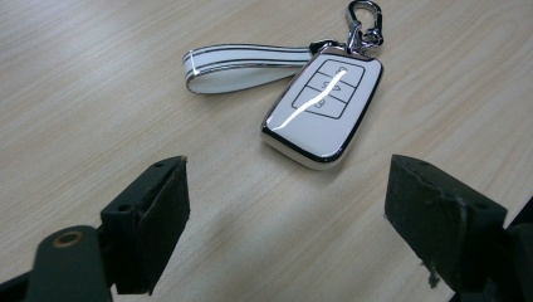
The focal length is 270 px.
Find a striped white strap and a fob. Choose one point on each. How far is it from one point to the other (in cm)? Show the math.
Striped white strap: pixel (228, 67), depth: about 13.5 cm
Fob: pixel (313, 117), depth: about 12.5 cm
Difference in the image plane: about 4.8 cm
Depth difference = 13.5 - 12.5 = 1.0 cm
Distance = sqrt(difference in the image plane^2 + depth difference^2) = sqrt(4.8^2 + 1.0^2) = 4.9 cm
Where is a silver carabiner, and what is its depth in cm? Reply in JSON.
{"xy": [361, 40], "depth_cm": 16.1}
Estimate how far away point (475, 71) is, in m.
0.154
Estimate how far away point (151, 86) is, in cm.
15.8
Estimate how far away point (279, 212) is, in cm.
12.4
